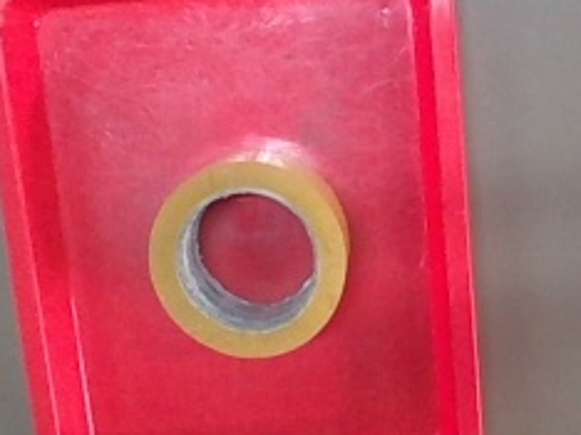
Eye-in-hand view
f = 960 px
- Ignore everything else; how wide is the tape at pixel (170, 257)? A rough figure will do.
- About 110 millimetres.
